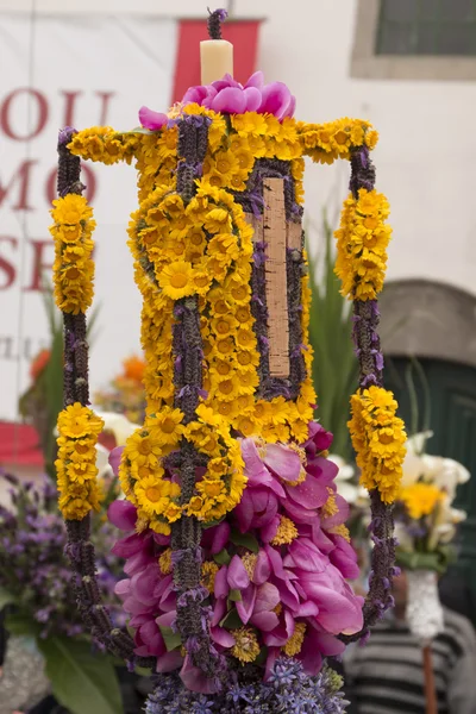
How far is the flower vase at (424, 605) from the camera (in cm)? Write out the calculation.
Edges: (424, 570), (424, 641)
Physical size ~ 10.1 cm
Size in pixels = 641 - 570 = 71 px
Focal length ~ 2540 px
Distance = focal length * physical size / size in pixels = 2540 * 10.1 / 71 = 361.3 cm
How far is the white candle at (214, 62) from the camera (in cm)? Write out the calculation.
Edges: (209, 39), (209, 84)
Physical size ~ 4.7 cm
Size in pixels = 84 - 39 = 45 px
Distance = focal length * physical size / size in pixels = 2540 * 4.7 / 45 = 265.3 cm
